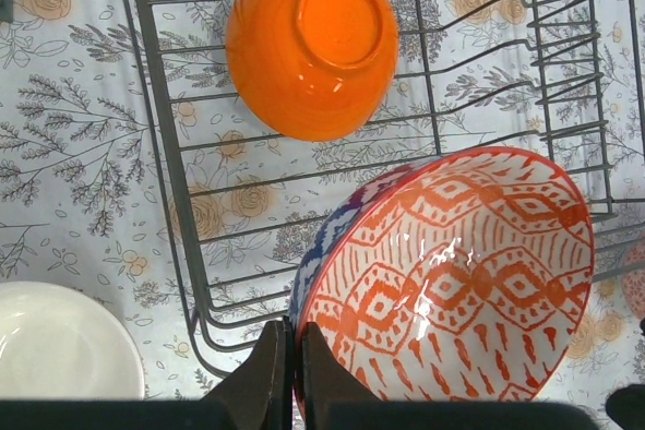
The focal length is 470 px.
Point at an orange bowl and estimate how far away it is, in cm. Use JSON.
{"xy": [309, 48], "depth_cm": 26.2}
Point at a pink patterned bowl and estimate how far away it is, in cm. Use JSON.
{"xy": [441, 289], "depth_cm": 19.9}
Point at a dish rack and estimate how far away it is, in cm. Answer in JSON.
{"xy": [562, 62], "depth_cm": 38.9}
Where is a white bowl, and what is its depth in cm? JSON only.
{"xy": [23, 341], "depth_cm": 29.2}
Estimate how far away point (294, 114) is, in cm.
29.2
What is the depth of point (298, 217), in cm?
34.7
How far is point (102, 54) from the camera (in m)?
0.301
